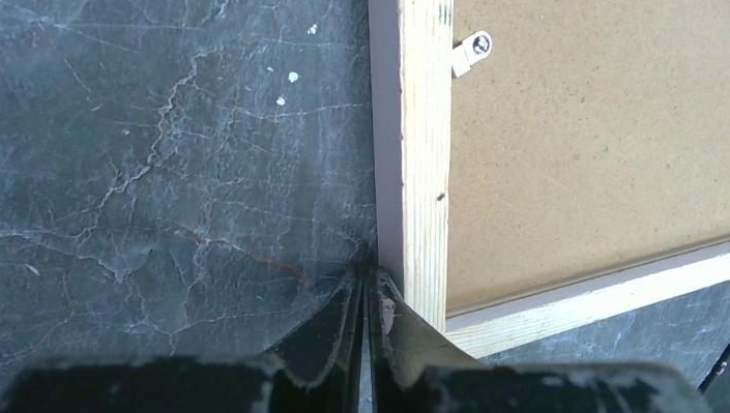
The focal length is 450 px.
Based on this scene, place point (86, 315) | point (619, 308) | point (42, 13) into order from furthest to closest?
point (619, 308), point (86, 315), point (42, 13)

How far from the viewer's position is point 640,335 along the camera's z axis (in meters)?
0.22

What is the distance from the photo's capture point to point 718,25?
16.9 centimetres

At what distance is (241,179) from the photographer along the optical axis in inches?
5.06

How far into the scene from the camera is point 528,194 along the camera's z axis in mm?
159

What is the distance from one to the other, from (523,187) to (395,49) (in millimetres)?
72

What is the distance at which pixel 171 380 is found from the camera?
0.03 m

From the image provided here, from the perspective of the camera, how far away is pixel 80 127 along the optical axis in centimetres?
11.1

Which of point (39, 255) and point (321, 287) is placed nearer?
point (39, 255)

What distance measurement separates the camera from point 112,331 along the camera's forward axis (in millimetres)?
129

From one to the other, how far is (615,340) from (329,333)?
186mm

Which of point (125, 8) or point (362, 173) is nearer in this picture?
point (125, 8)

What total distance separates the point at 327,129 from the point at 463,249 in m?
0.06

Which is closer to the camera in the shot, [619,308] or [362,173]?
[362,173]

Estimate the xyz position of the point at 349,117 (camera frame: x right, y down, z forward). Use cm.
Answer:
(-0.5, -2.6, 13.4)

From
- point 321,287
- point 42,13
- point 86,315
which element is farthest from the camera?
point 321,287

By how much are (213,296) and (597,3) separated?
6.10 inches

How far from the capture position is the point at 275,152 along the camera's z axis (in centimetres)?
12.9

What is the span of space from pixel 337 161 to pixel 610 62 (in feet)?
0.34

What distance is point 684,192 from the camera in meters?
0.19

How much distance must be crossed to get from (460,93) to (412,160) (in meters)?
0.03

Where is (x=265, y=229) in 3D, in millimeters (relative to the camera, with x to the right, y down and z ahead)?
(-30, 7, 135)

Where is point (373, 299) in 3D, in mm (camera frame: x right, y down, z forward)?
(2, 23, 111)
